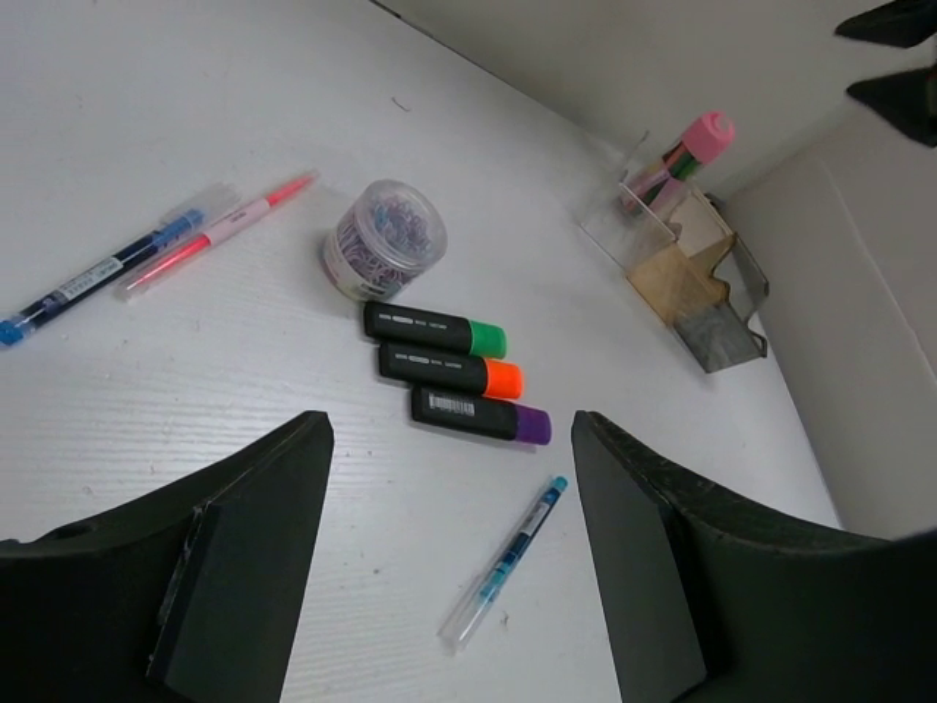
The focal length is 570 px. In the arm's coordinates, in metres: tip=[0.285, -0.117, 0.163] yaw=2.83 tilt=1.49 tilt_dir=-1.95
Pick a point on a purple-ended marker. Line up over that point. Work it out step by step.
Purple-ended marker: at (476, 415)
Spot straight below the gripper: (245, 551)
Gap right in the image ≈ 0.119 m
Gap up in the image ≈ 0.099 m
Image right, in the arm's axes = (cos(yaw), sin(yaw)) = (cos(2.83), sin(2.83)) = (-0.952, 0.307)
Image up, in the arm's axes = (-sin(yaw), cos(yaw)) = (-0.307, -0.952)
Move = gap right · image right + gap up · image up = 0.119 · (-0.952, 0.307) + 0.099 · (-0.307, -0.952) = (-0.144, -0.058) m
Goal = tip + move = (0.285, -0.117) + (-0.144, -0.058) = (0.141, -0.175) m
Distance to move = √((-0.144)² + (-0.058)²) = 0.155 m
Already lined up (within 0.02 m)? 0.155 ≥ 0.02, so no
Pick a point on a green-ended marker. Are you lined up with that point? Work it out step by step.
Green-ended marker: at (432, 328)
Spot straight below the gripper: (245, 551)
Gap right in the image ≈ 0.082 m
Gap up in the image ≈ 0.148 m
Image right, in the arm's axes = (cos(yaw), sin(yaw)) = (cos(2.83), sin(2.83)) = (-0.952, 0.307)
Image up, in the arm's axes = (-sin(yaw), cos(yaw)) = (-0.307, -0.952)
Move = gap right · image right + gap up · image up = 0.082 · (-0.952, 0.307) + 0.148 · (-0.307, -0.952) = (-0.123, -0.116) m
Goal = tip + move = (0.285, -0.117) + (-0.123, -0.116) = (0.162, -0.233) m
Distance to move = √((-0.123)² + (-0.116)²) = 0.169 m
Lined up (within 0.02 m)? 0.169 ≥ 0.02, so no
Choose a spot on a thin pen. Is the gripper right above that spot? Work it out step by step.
Thin pen: at (505, 563)
Spot straight below the gripper: (245, 551)
Gap right in the image ≈ 0.149 m
Gap up in the image ≈ 0.016 m (measured in the arm's xy plane; from this camera angle, the point appears below the landing spot)
Image right, in the arm's axes = (cos(yaw), sin(yaw)) = (cos(2.83), sin(2.83)) = (-0.952, 0.307)
Image up, in the arm's axes = (-sin(yaw), cos(yaw)) = (-0.307, -0.952)
Move = gap right · image right + gap up · image up = 0.149 · (-0.952, 0.307) + 0.016 · (-0.307, -0.952) = (-0.147, 0.031) m
Goal = tip + move = (0.285, -0.117) + (-0.147, 0.031) = (0.138, -0.086) m
Distance to move = √((-0.147)² + 0.031²) = 0.150 m
Lined up (within 0.02 m)? 0.150 ≥ 0.02, so no
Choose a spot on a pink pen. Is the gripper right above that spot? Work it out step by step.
Pink pen: at (220, 235)
Spot straight below the gripper: (245, 551)
Gap right in the image ≈ -0.051 m
Gap up in the image ≈ 0.156 m
Image right, in the arm's axes = (cos(yaw), sin(yaw)) = (cos(2.83), sin(2.83)) = (-0.952, 0.307)
Image up, in the arm's axes = (-sin(yaw), cos(yaw)) = (-0.307, -0.952)
Move = gap right · image right + gap up · image up = -0.051 · (-0.952, 0.307) + 0.156 · (-0.307, -0.952) = (0.001, -0.164) m
Goal = tip + move = (0.285, -0.117) + (0.001, -0.164) = (0.286, -0.281) m
Distance to move = √(0.001² + (-0.164)²) = 0.164 m
Lined up (within 0.02 m)? 0.164 ≥ 0.02, so no
